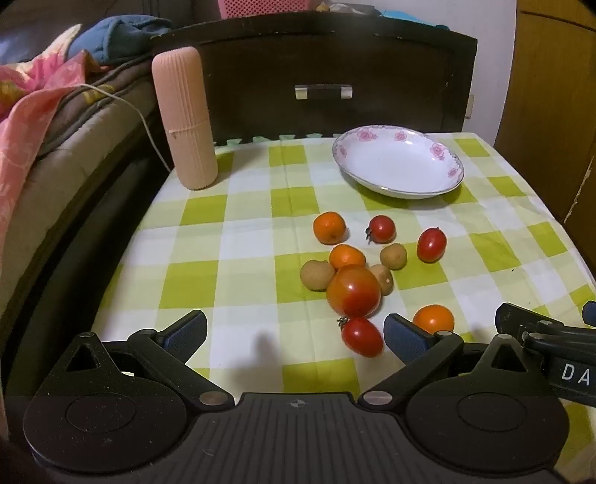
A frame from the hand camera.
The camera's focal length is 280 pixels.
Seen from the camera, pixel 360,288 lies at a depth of 20 centimeters.
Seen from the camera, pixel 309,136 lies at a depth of 45 centimeters.
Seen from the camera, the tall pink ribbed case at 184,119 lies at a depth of 28 centimeters.
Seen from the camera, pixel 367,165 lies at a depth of 37 centimeters.
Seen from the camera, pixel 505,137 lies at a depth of 75 centimeters.
